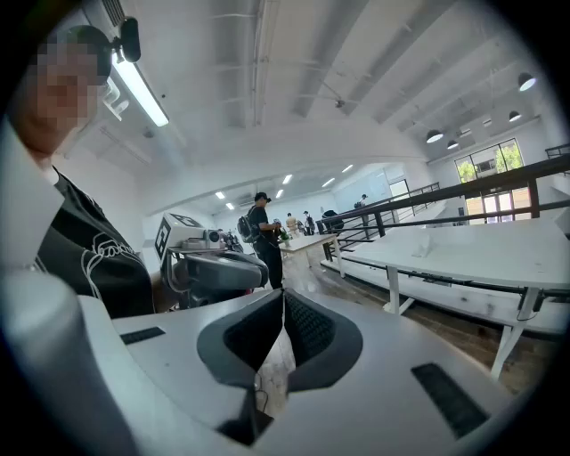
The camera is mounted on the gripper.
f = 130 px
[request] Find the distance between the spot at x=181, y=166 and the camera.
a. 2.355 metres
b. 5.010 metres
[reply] a
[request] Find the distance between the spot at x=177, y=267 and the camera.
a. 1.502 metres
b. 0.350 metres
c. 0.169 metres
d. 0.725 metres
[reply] c
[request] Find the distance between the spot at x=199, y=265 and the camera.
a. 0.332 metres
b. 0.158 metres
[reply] b
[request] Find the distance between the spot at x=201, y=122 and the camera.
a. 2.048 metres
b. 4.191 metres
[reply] a
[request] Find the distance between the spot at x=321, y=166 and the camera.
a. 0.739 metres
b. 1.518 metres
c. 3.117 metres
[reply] c
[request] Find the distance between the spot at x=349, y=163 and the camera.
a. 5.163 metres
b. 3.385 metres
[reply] b
